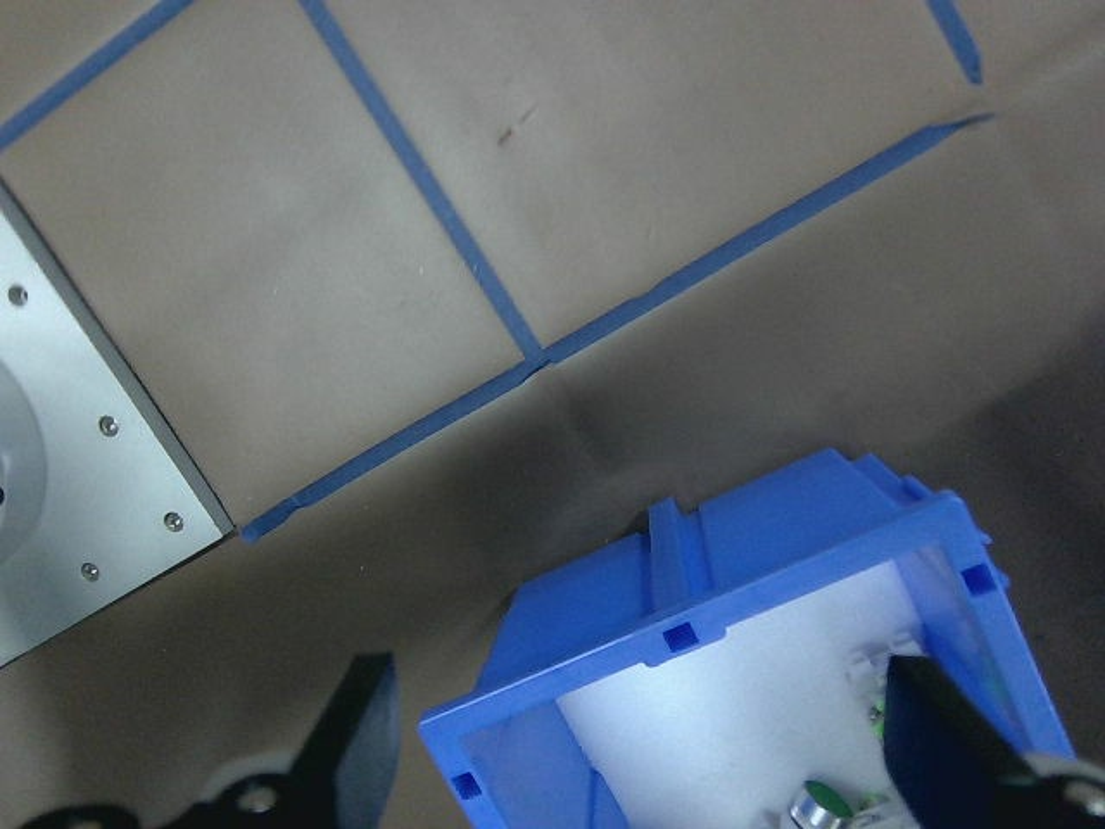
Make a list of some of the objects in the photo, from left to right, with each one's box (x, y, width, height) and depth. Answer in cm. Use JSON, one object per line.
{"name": "silver metal plate", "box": [0, 187, 231, 478], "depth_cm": 42.9}
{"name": "blue plastic bin", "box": [420, 451, 650, 378], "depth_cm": 26.7}

